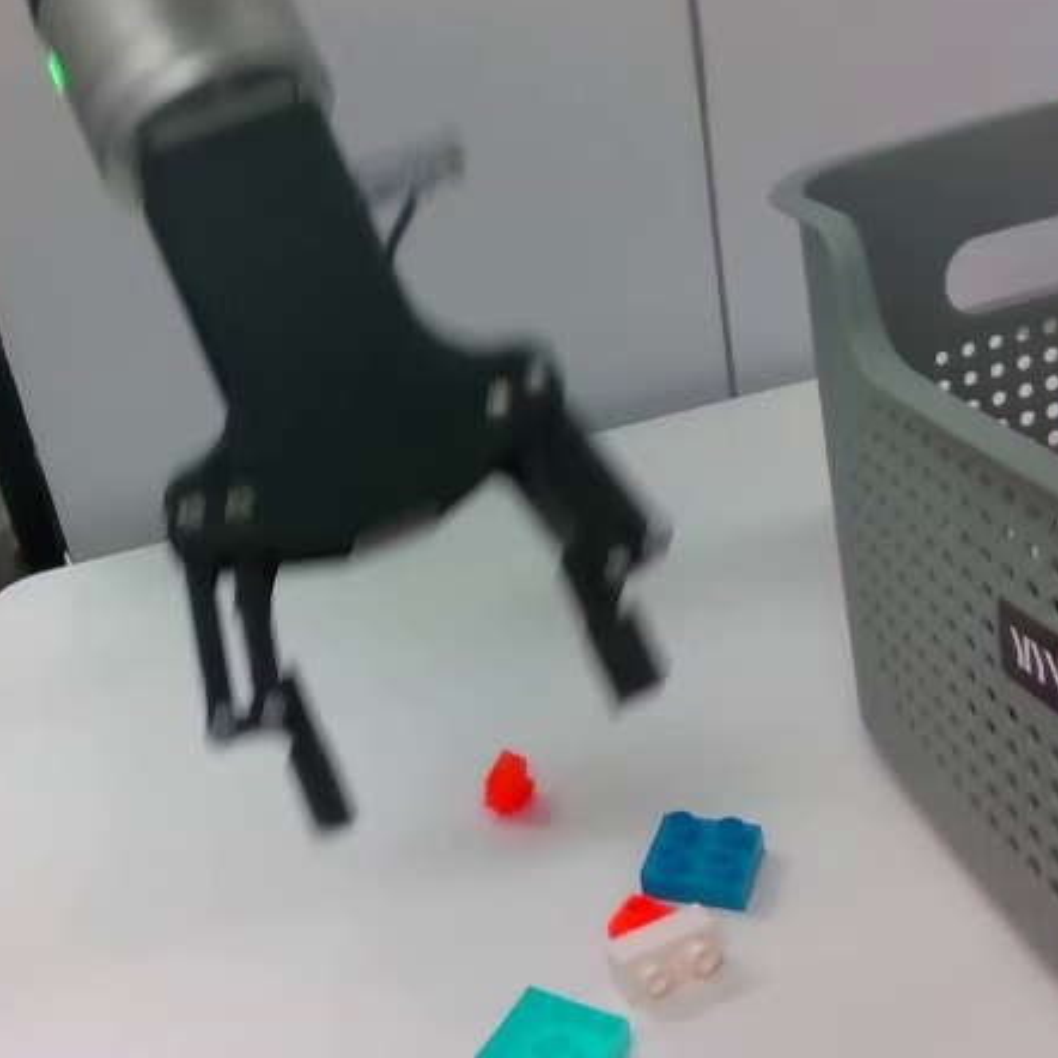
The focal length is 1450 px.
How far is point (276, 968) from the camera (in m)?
0.46
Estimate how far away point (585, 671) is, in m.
0.58
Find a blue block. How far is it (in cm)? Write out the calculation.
Pixel: (700, 862)
Edges: (651, 852), (757, 868)
Size in the image = √((757 - 651)² + (868 - 852)²) = 107 px
Real size ≈ 3.2 cm
Depth = focal length · real size / size in the image = 1450 · 3.2 / 107 = 43.4 cm
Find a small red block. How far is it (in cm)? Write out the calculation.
Pixel: (508, 786)
Edges: (497, 812), (523, 759)
Size in the image = √((523 - 497)² + (812 - 759)²) = 59 px
Real size ≈ 2.1 cm
Depth = focal length · real size / size in the image = 1450 · 2.1 / 59 = 51.6 cm
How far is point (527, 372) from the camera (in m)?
0.39
